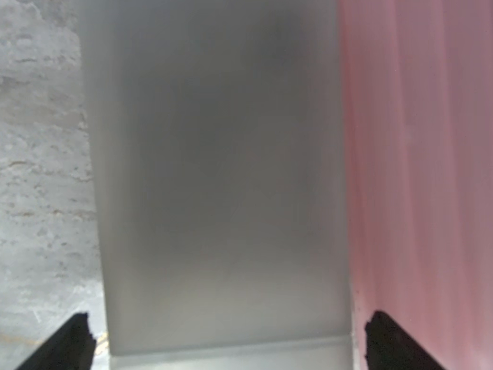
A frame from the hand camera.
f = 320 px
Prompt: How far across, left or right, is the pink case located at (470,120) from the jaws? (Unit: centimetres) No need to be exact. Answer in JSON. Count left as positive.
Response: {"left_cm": -8}

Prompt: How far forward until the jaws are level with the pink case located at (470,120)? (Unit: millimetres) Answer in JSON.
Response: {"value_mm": 42}

